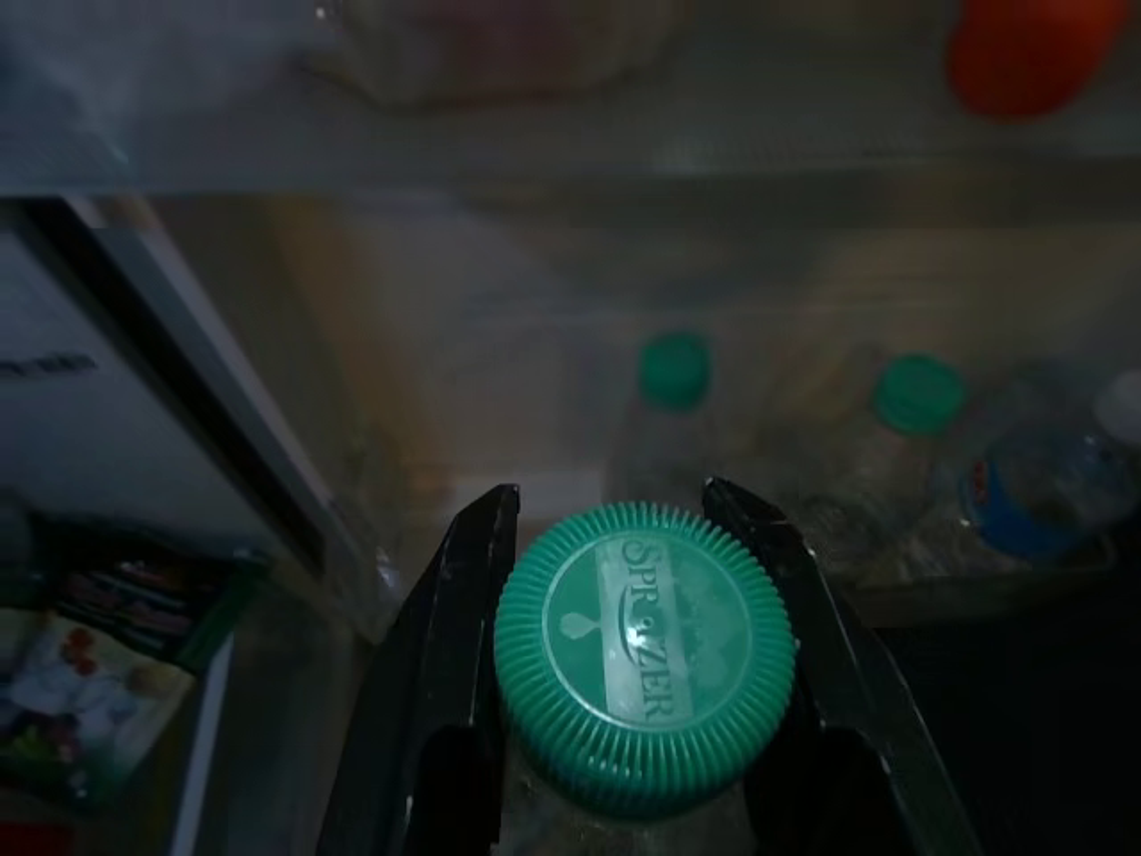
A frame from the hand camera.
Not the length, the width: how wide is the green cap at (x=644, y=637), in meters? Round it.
0.03
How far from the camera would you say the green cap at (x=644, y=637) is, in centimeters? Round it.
7
